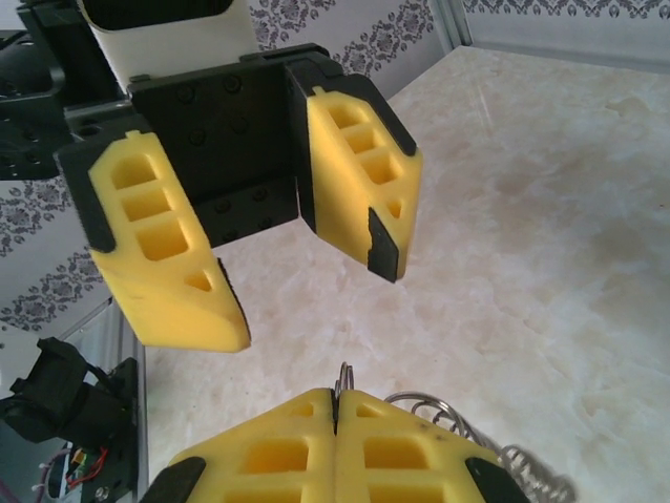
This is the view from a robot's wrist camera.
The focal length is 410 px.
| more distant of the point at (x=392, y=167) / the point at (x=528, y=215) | point at (x=528, y=215) |
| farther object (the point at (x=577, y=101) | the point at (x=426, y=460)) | point at (x=577, y=101) |
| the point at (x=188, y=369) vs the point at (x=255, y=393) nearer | point at (x=255, y=393) |
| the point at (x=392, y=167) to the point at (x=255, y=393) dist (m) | 0.367 |
